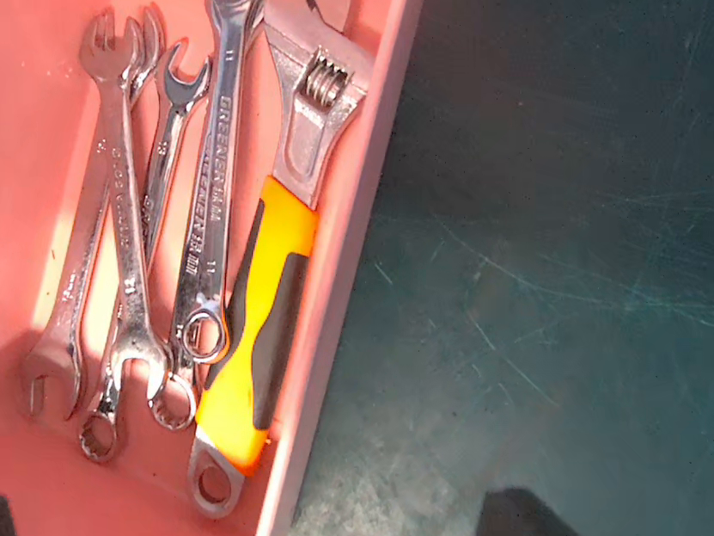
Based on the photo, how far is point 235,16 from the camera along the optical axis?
0.747ft

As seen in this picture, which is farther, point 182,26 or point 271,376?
point 182,26

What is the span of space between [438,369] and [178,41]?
163mm

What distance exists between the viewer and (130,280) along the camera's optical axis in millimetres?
234

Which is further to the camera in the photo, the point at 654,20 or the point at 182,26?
the point at 182,26

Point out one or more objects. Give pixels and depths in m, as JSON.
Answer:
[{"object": "orange-and-black rubber handle", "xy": [269, 292], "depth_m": 0.214}]

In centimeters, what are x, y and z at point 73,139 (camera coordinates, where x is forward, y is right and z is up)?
(24.0, -12.9, 5.5)

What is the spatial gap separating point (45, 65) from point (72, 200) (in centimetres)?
5.8

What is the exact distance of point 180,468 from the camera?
0.772 feet

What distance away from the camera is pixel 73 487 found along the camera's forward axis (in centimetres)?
22.0

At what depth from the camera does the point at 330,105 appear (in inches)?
8.55

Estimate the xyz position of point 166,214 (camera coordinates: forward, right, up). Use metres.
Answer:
(0.237, -0.083, 0.022)

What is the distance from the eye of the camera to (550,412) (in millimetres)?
217

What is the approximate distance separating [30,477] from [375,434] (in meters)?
0.136

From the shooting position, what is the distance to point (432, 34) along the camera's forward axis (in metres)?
0.224

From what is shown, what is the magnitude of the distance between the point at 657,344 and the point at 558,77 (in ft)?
0.288

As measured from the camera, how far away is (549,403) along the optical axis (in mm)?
218
